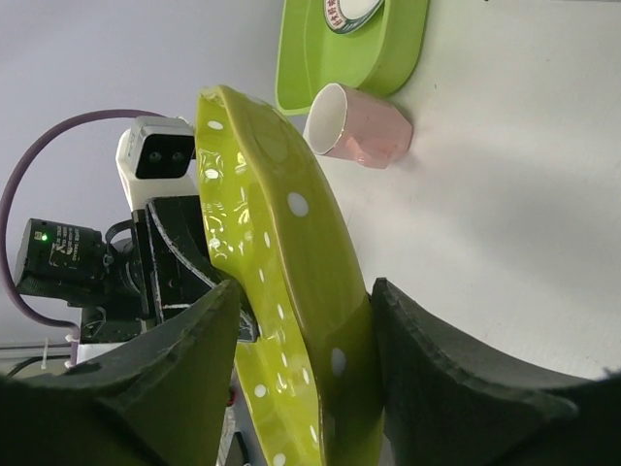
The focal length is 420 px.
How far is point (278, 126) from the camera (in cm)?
14.8
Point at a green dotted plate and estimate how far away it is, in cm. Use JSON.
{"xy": [279, 243], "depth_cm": 12.4}
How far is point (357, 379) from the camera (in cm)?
12.4
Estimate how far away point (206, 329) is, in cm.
9.9
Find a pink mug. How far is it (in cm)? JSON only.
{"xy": [356, 130], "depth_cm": 45.9}
